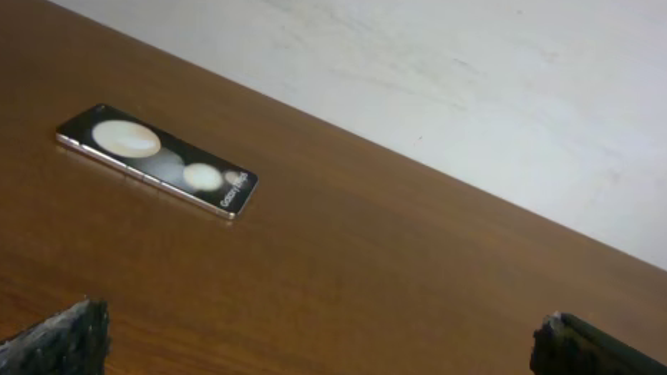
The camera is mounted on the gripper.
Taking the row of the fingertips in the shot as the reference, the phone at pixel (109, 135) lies above it.
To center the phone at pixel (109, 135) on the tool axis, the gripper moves 19.2 cm left and 7.7 cm down.
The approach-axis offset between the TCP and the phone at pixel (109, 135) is 30.2 cm.
